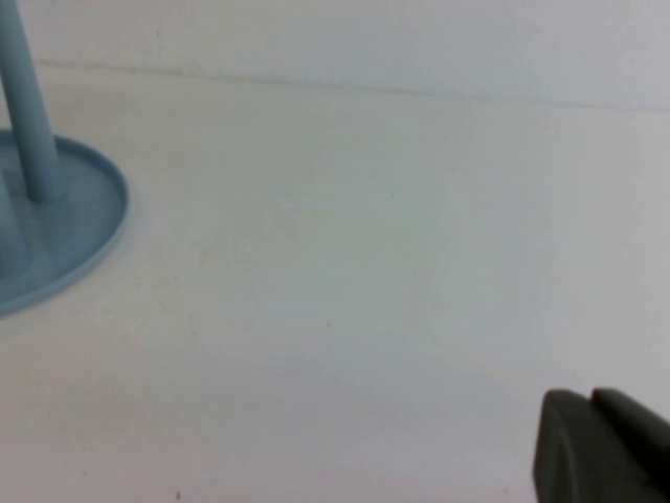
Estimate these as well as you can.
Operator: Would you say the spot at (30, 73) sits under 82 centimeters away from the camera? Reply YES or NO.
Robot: YES
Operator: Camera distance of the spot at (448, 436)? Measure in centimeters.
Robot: 30
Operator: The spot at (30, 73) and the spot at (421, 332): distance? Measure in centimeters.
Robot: 27
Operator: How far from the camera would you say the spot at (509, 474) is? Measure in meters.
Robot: 0.29
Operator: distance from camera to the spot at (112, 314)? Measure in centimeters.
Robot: 34
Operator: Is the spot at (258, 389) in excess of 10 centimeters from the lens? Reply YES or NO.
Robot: YES
